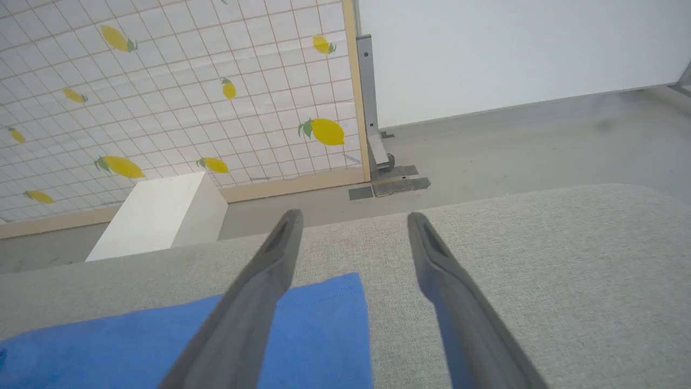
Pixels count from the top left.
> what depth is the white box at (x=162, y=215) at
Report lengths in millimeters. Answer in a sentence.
Relative to the camera, the white box at (x=162, y=215) sits at a depth of 660 mm.
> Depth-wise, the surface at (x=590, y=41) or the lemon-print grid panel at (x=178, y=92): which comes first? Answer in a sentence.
Out of the surface at (x=590, y=41) and the lemon-print grid panel at (x=178, y=92), closest to the camera is the lemon-print grid panel at (x=178, y=92).
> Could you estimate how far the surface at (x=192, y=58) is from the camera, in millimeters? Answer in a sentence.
Measured from the camera, the surface at (x=192, y=58) is 562 mm away.
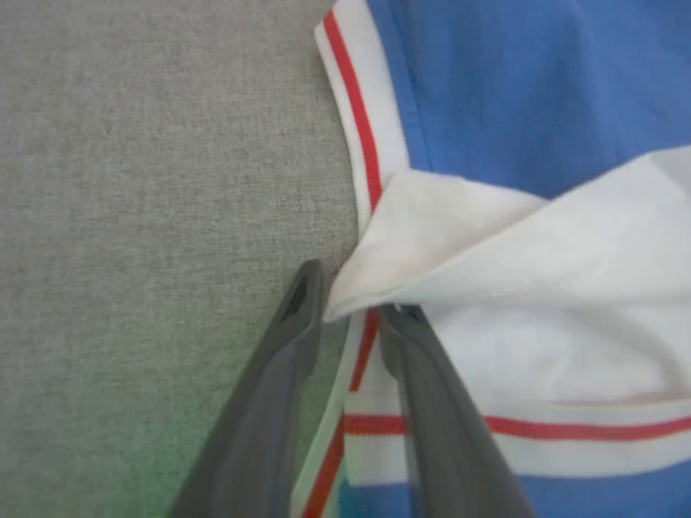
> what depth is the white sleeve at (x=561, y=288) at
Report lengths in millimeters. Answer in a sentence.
Relative to the camera, the white sleeve at (x=561, y=288) sits at a depth of 96 mm.
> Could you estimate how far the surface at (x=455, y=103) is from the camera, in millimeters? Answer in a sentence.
Measured from the camera, the surface at (x=455, y=103) is 112 mm away.
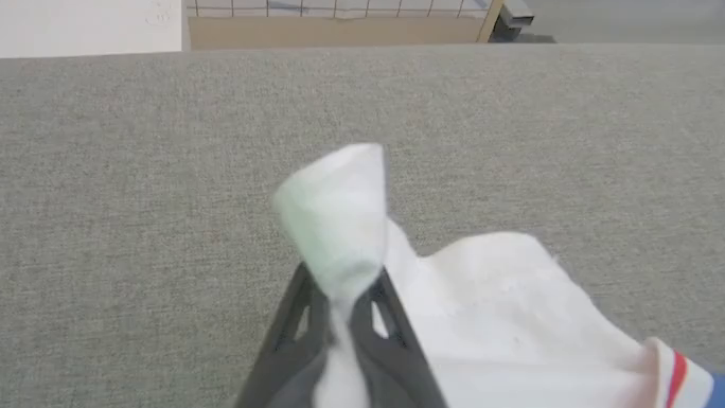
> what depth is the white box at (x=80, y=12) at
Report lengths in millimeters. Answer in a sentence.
Relative to the camera, the white box at (x=80, y=12) sits at a depth of 579 mm.
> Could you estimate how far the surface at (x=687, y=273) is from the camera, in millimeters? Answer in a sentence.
Measured from the camera, the surface at (x=687, y=273) is 192 mm away.
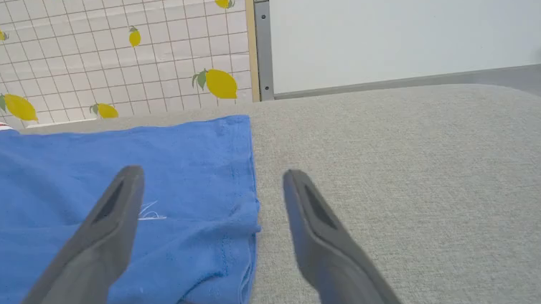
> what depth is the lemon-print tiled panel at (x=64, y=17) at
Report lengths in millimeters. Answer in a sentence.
Relative to the camera, the lemon-print tiled panel at (x=64, y=17) sits at a depth of 800 mm.
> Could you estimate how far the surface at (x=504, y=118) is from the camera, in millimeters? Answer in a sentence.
Measured from the camera, the surface at (x=504, y=118) is 401 mm away.
